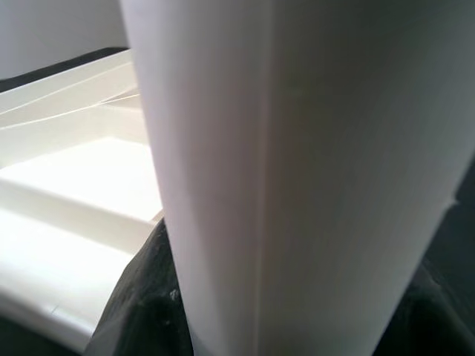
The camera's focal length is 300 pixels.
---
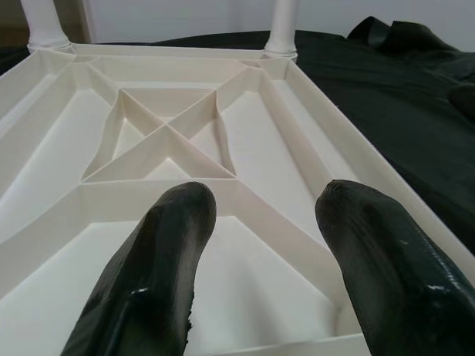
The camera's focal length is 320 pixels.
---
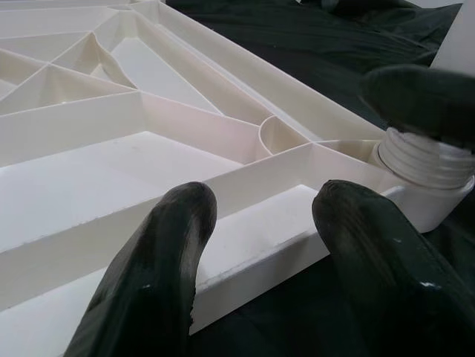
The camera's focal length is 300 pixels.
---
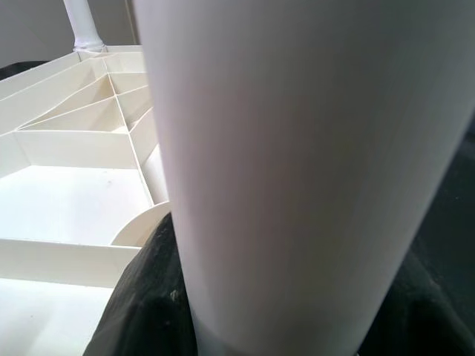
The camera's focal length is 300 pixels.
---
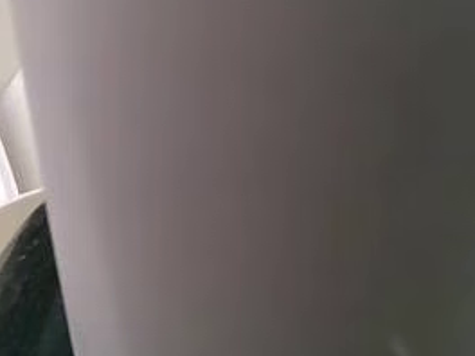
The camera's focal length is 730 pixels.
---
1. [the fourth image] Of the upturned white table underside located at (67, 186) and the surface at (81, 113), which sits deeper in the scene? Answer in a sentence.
Between the upturned white table underside located at (67, 186) and the surface at (81, 113), the object deeper in the scene is the surface at (81, 113).
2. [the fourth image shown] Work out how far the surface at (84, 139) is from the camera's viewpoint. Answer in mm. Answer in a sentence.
Relative to the camera, the surface at (84, 139) sits at a depth of 246 mm.
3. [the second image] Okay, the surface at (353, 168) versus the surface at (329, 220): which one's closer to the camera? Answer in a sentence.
Between the surface at (329, 220) and the surface at (353, 168), the nearer to the camera turns out to be the surface at (329, 220).
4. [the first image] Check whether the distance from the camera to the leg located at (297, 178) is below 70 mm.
Yes.
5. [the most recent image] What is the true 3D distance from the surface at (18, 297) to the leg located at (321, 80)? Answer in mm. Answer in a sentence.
The estimated distance from the leg located at (321, 80) to the surface at (18, 297) is 33 mm.
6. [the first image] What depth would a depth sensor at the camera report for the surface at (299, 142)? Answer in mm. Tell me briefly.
The depth of the surface at (299, 142) is 47 mm.
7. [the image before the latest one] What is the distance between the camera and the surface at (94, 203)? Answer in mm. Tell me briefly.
The surface at (94, 203) sits 216 mm from the camera.
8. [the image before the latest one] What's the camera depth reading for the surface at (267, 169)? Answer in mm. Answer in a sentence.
Measured from the camera, the surface at (267, 169) is 47 mm away.
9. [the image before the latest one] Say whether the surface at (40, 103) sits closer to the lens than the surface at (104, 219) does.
No.
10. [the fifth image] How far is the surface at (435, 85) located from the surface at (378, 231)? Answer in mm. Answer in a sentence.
Measured in 3D, the distance from the surface at (435, 85) to the surface at (378, 231) is 12 mm.
